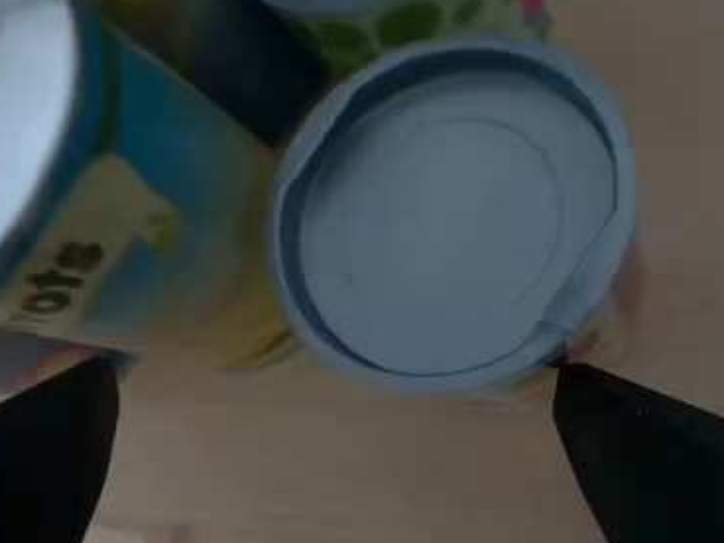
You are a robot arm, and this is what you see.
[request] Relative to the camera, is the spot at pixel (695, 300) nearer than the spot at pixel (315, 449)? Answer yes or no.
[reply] Yes.
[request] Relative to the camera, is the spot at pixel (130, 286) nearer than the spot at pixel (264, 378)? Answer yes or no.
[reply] Yes.
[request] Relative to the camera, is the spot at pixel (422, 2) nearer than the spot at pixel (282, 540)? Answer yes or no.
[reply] Yes.
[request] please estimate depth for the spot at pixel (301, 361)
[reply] 17.8 cm, roughly.
